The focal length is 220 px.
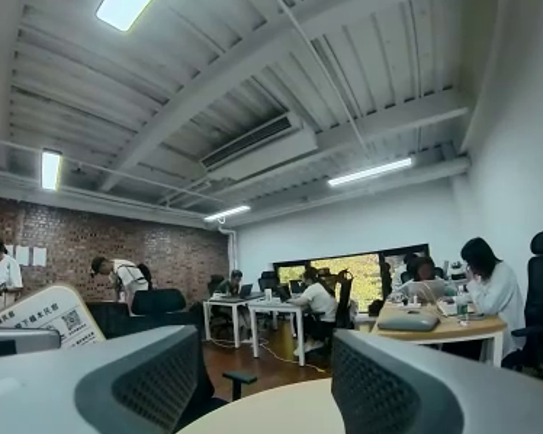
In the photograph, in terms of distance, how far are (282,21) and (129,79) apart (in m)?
1.431

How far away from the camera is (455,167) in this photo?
2.693 meters

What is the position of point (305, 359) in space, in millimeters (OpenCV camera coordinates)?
(430, 1742, 2396)

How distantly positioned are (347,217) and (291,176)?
54.53 inches

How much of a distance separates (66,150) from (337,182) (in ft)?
12.805

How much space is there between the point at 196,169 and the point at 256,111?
1593 mm

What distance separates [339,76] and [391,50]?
1.774ft

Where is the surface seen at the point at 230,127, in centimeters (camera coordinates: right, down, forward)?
(-50.1, -110.8, 256.6)

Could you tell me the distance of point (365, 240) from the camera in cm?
407.0

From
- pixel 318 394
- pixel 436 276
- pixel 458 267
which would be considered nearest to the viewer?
pixel 318 394

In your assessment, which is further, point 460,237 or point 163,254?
point 163,254

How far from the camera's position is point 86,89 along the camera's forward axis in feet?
5.149

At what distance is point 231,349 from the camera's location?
296.9cm

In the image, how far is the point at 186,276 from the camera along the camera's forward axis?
464.9 centimetres

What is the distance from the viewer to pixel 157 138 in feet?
6.989

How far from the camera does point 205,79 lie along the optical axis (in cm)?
162.6

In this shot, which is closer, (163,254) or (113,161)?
(113,161)

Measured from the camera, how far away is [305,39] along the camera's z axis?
1162mm

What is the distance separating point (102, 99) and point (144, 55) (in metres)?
0.765

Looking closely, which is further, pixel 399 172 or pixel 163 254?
pixel 163 254

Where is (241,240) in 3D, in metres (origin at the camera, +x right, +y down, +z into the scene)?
(-0.771, 0.603, 5.630)

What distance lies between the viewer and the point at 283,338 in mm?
3281

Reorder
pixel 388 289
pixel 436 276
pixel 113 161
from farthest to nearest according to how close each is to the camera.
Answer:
pixel 388 289, pixel 113 161, pixel 436 276
